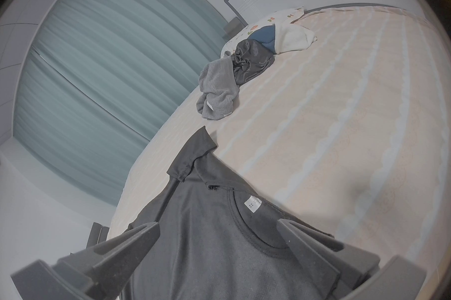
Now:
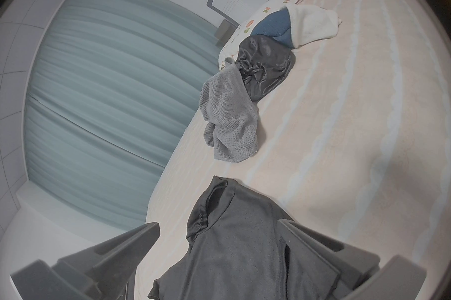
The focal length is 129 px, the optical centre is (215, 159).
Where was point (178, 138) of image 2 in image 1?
[168, 114]
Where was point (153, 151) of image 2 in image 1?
[142, 123]
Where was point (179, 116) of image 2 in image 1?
[173, 95]
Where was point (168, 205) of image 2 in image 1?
[153, 163]
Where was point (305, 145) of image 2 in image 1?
[258, 106]
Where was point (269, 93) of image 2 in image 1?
[249, 80]
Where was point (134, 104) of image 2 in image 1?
[134, 75]
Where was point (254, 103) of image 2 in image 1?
[238, 85]
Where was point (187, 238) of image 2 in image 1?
[169, 172]
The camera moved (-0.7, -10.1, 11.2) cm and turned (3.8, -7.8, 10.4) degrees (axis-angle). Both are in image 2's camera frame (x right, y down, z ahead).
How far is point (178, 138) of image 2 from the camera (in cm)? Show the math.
Match in image 1: (168, 114)
Lens distortion: small
Without the rotation = (168, 114) rotated by (-3.8, 7.8, -10.4) degrees = (182, 132)
Parallax in y = 132 − 138 = -6 px, too small to triangulate
Depth by eye ≈ 142.7 cm
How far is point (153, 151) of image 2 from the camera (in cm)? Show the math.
Match in image 1: (142, 123)
Lens distortion: too large to triangulate
Depth by eye ≈ 142.7 cm
